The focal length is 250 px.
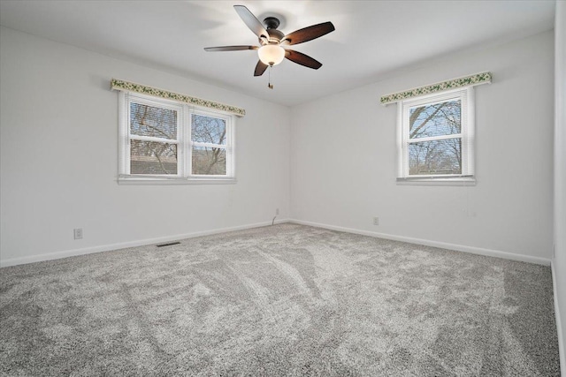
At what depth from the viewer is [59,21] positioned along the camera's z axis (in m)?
2.57

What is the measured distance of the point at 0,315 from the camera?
5.43ft

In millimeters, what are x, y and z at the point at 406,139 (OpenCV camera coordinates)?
(1865, -749, 3791)

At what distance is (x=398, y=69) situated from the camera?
11.9 feet

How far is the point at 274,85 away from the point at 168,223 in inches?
111

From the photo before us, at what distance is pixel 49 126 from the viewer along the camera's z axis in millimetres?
2883

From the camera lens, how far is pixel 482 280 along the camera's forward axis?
7.41ft

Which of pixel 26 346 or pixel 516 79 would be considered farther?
pixel 516 79

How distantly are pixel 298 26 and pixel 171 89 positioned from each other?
2214 millimetres

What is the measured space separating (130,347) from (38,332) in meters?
0.64

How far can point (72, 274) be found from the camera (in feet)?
7.89

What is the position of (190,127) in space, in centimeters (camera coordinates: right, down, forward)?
(-149, -99, 405)

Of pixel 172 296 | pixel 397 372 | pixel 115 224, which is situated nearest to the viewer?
pixel 397 372

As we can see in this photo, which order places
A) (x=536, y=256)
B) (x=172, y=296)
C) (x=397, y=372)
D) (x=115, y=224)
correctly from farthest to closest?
1. (x=115, y=224)
2. (x=536, y=256)
3. (x=172, y=296)
4. (x=397, y=372)

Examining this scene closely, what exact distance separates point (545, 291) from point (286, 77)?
12.4ft

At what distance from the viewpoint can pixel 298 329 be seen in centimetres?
151

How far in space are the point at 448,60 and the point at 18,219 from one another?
551cm

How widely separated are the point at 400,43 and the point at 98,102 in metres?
3.79

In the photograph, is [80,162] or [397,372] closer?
[397,372]

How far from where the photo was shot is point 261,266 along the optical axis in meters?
2.66

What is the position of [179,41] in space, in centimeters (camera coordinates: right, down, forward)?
(-120, -172, 291)

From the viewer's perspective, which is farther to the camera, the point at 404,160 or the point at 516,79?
the point at 404,160

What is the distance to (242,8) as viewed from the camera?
1.95 metres
